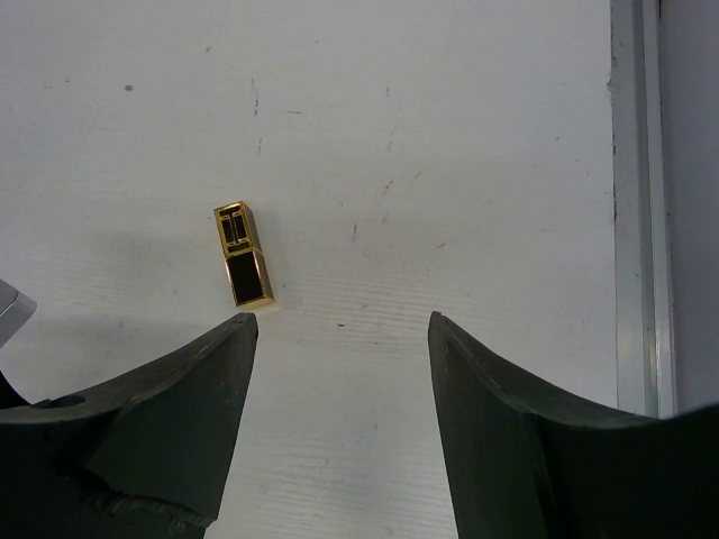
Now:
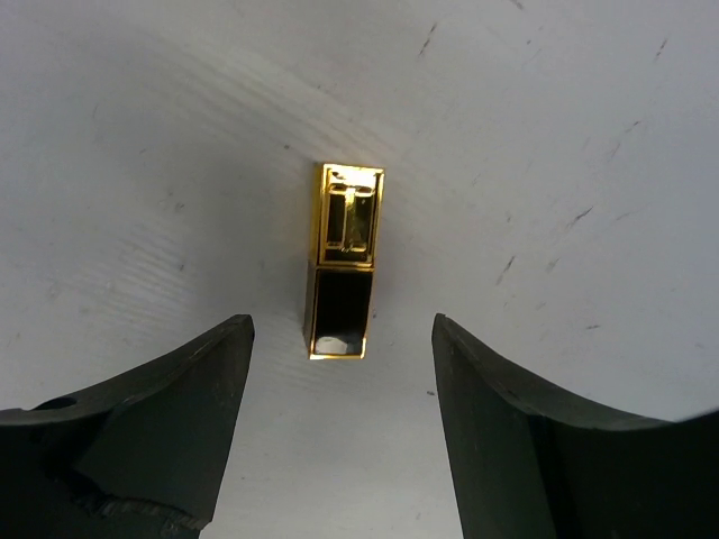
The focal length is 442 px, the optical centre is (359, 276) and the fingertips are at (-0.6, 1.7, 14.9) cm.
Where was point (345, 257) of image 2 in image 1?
[238, 247]
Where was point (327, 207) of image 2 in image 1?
[221, 227]
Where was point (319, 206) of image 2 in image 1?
[218, 228]
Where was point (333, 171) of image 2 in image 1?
[219, 211]
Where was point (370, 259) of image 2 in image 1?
[251, 244]
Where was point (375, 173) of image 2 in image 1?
[239, 204]
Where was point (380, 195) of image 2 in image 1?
[245, 212]
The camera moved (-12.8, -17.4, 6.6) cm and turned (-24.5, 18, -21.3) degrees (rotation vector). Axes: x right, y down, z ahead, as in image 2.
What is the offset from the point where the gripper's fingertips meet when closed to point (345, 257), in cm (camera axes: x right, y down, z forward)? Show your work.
Match in image 1: (238, 247)
Lens distortion: small
Without the rotation = (238, 247) rotated by (24.5, -18, 21.3) degrees = (102, -74)
Disparity in y = -74 - 257 = -331 px
Pixels from centre = -74 - 276 = -350 px
Depth = (focal length * move down - pixels from centre * move ahead) / disparity = (442 * (-17.4) - (-350) * 6.6) / (-331) = (-7690.8 - (-2310)) / (-331) = -5380.8 / (-331) = 16.3 cm
Right of the camera = (x - centre x) * depth / focal length = (345 - 359) * 16.3 / 442 = -0.5 cm
Down from the camera = (y - centre y) * depth / focal length = (257 - 276) * 16.3 / 442 = -0.7 cm
Offset = (right, down, depth) - fingertips = (-0.5, -0.7, 16.3) - (-0.6, 1.7, 14.9) = (0.1, -2.4, 1.4) cm
Is that point where the fingertips would close? no
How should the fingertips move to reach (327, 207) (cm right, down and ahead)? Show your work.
Match in image 1: (221, 227)
Lens distortion: small
Without the rotation = (221, 227) rotated by (24.5, -18, 21.3) degrees = (81, -120)
Disparity in y = -120 - 207 = -327 px
Pixels from centre = -120 - 276 = -396 px
Depth = (focal length * move down - pixels from centre * move ahead) / disparity = (442 * (-17.4) - (-396) * 6.6) / (-327) = (-7690.8 - (-2613.6)) / (-327) = -5077.2 / (-327) = 15.5 cm
Right of the camera = (x - centre x) * depth / focal length = (327 - 359) * 15.5 / 442 = -1.1 cm
Down from the camera = (y - centre y) * depth / focal length = (207 - 276) * 15.5 / 442 = -2.4 cm
Offset = (right, down, depth) - fingertips = (-1.1, -2.4, 15.5) - (-0.6, 1.7, 14.9) = (-0.5, -4.1, 0.6) cm
Is that point where the fingertips would close? no
